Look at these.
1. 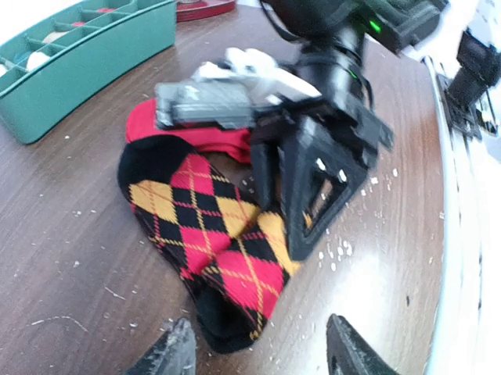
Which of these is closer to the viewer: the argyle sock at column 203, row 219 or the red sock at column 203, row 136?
the argyle sock
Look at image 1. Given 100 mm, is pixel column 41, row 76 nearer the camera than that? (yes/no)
no
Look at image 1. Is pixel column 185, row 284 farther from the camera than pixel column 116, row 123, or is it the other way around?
pixel column 116, row 123
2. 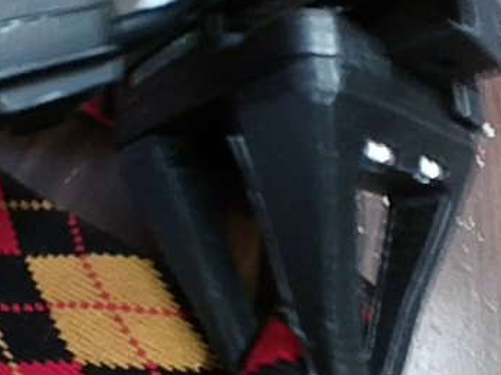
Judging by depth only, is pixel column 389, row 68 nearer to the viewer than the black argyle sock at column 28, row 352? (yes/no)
yes
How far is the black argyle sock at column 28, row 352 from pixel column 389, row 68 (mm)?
110 mm
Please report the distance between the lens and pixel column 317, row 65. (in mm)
74 mm
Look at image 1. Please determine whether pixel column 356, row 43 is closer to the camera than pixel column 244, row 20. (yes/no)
yes
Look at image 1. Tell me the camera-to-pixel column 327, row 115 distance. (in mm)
144 mm
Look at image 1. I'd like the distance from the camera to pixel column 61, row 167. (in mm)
220 mm
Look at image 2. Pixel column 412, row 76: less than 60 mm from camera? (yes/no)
no
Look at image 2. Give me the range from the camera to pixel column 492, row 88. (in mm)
234 mm
